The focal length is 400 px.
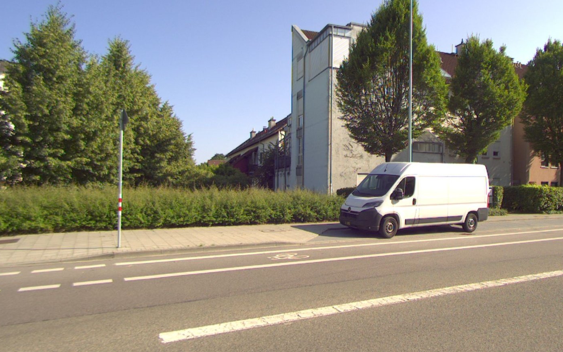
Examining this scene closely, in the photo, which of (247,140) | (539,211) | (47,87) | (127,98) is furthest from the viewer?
(247,140)

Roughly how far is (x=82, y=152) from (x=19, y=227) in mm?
5759

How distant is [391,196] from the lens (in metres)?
12.6

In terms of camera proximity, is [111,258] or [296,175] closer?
[111,258]

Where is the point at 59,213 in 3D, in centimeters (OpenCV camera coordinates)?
(-665, 109, 1265)

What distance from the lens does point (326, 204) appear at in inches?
643

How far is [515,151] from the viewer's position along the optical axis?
31.4m

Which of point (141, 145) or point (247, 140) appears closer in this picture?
point (141, 145)

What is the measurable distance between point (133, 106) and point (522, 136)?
84.8 ft

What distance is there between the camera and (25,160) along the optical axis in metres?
17.0

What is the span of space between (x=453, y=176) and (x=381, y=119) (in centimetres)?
724

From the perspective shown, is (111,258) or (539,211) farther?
(539,211)

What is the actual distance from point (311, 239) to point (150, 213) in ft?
18.4

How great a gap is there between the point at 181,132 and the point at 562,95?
41.5 metres

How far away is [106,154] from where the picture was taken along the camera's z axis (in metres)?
18.2

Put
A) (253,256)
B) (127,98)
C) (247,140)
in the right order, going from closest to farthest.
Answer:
(253,256) < (127,98) < (247,140)

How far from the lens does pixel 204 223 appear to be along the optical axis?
47.1 feet

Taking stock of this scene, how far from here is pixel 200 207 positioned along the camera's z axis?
14.4 meters

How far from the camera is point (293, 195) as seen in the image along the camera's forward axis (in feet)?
53.2

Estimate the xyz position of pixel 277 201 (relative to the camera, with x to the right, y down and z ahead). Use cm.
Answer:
(-13, 96, 1567)

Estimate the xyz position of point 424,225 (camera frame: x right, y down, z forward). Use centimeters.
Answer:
(555, 185, 1492)

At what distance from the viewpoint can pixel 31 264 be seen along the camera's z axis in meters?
8.36

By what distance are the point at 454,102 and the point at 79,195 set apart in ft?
58.2
